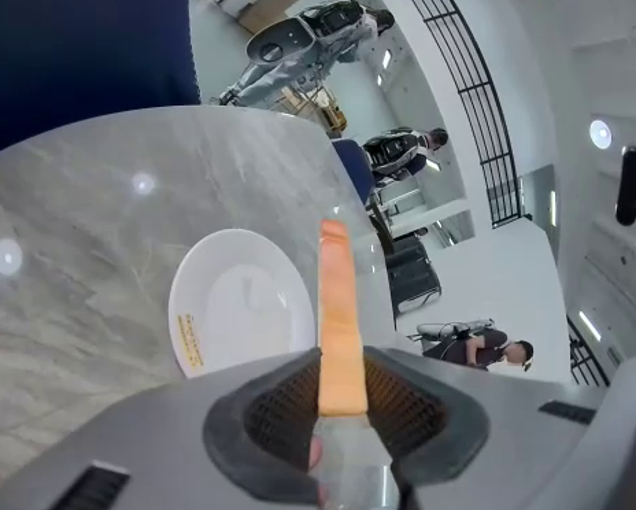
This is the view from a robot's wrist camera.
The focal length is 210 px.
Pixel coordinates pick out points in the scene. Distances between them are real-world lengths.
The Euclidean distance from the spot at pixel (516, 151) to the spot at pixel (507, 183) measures 69 cm.
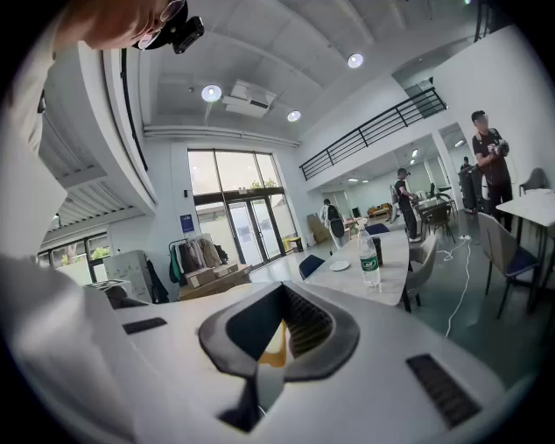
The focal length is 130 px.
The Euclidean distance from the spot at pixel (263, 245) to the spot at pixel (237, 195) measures 191 cm.
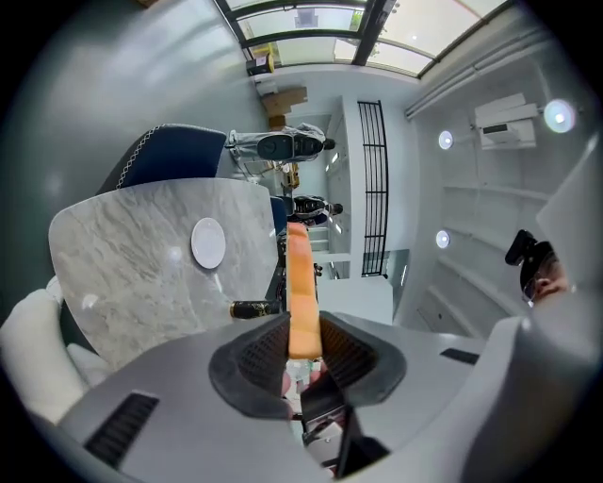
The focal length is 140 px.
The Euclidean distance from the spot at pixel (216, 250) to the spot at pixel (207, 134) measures 36 cm.
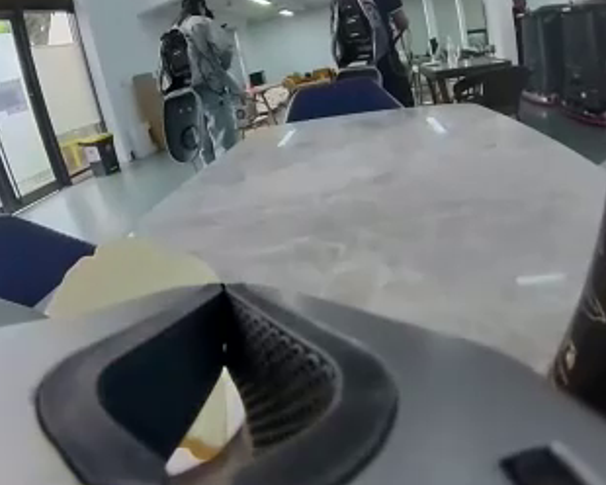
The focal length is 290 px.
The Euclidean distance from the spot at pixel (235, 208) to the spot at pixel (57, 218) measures 293 cm.
